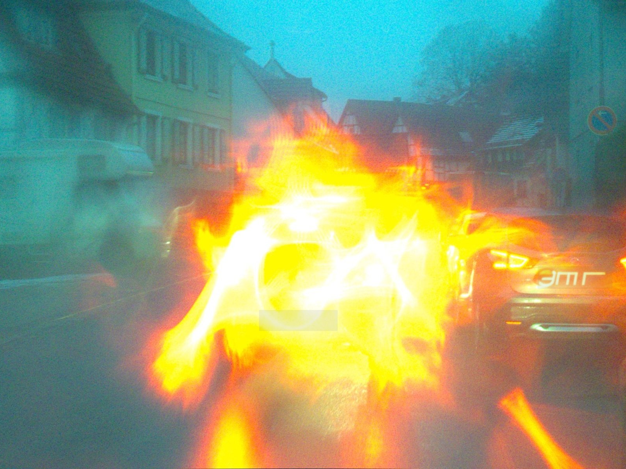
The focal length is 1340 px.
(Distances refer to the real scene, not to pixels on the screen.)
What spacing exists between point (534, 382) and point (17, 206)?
60.8 feet

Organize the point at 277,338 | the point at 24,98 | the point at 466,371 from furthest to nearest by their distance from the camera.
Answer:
the point at 24,98, the point at 466,371, the point at 277,338

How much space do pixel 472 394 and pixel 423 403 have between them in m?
0.70

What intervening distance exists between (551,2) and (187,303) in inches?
673

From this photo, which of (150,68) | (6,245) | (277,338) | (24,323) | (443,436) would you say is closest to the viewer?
(443,436)

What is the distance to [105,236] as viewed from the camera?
29.1 metres

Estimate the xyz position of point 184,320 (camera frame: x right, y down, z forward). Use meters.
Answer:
(-1.13, 0.75, 11.75)

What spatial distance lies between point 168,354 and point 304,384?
128 centimetres

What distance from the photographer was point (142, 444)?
8792mm

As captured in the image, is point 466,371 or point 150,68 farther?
point 150,68

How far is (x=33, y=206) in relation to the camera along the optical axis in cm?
2929

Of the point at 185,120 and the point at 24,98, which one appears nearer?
the point at 24,98

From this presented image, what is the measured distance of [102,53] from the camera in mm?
42056

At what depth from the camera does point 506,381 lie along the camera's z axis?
1312 centimetres

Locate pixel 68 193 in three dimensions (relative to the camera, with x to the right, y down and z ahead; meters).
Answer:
(-5.34, -0.89, 29.20)

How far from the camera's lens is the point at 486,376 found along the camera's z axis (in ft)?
42.6

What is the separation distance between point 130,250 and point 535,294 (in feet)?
56.2

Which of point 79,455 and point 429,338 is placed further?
point 429,338

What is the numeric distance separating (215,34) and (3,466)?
4060 cm

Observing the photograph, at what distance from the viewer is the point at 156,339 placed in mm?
11680

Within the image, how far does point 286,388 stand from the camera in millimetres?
11710

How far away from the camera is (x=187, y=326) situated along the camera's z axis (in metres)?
11.9

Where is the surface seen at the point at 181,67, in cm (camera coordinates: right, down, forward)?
(-449, -566, 4566)
